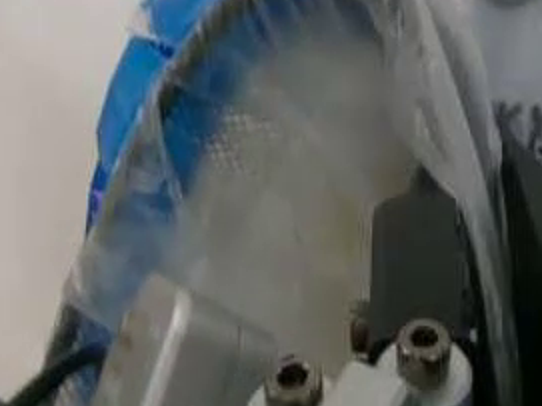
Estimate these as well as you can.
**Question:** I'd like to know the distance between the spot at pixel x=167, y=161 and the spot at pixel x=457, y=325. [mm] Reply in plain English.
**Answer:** Around 159 millimeters, point to point.

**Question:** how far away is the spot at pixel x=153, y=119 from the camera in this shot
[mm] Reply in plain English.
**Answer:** It's roughly 232 millimeters from the lens.

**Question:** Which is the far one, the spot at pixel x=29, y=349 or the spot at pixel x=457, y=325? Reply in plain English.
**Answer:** The farther one is the spot at pixel x=29, y=349.

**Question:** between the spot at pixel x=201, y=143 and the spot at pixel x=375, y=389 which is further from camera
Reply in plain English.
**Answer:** The spot at pixel x=201, y=143, it's more distant.

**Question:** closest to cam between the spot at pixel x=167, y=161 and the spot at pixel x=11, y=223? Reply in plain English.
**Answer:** The spot at pixel x=167, y=161, I think.

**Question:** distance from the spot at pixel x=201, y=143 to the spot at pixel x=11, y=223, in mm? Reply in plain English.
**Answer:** 693 millimeters or so.

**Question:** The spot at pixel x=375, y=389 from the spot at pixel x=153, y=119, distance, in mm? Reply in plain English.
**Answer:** Around 169 millimeters.

